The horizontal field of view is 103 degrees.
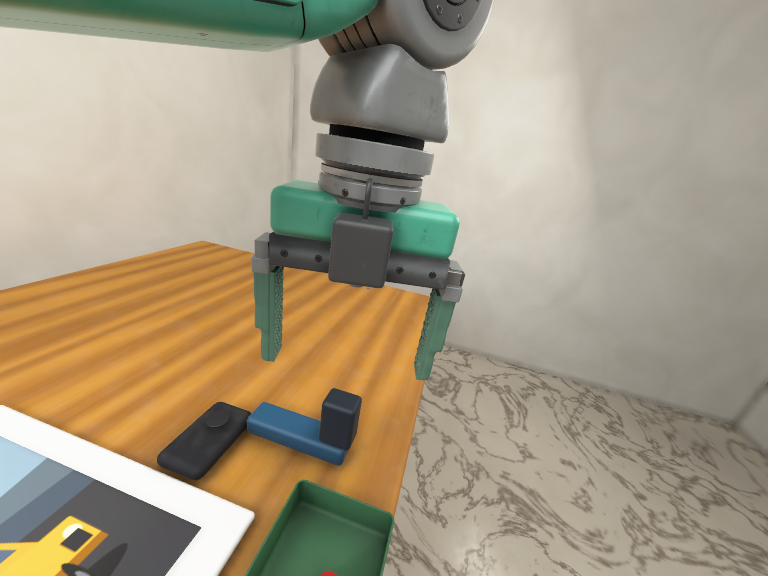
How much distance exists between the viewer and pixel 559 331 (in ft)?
6.799

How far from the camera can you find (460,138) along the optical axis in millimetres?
1834

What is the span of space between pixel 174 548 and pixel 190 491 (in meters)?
0.070

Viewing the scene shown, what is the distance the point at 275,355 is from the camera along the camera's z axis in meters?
0.235

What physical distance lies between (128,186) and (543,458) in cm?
218.5

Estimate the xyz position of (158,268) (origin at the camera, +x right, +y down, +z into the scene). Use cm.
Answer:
(-79.8, -6.9, 107.4)

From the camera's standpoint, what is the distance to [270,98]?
5.898 feet

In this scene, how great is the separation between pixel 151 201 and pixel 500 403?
6.736ft

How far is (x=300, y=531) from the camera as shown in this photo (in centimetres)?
40.4

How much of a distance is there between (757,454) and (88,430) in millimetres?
3028

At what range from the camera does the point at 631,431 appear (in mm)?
1780

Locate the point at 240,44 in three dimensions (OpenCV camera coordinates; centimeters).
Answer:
(-5.9, -10.0, 12.5)

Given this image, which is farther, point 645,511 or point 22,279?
point 645,511

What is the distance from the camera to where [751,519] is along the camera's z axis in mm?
1374

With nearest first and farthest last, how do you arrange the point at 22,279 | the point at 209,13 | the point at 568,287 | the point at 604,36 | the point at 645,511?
the point at 209,13 → the point at 22,279 → the point at 645,511 → the point at 604,36 → the point at 568,287

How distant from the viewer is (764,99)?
144.9cm

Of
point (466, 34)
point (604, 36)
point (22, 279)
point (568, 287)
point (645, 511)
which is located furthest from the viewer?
point (568, 287)

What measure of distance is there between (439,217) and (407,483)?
140.8cm

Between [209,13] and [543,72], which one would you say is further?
[543,72]

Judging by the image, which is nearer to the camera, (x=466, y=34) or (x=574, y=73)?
(x=466, y=34)

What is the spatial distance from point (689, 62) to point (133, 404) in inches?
98.71

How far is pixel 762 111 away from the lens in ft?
4.803

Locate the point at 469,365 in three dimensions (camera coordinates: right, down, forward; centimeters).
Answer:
(60.4, 54.7, 214.4)
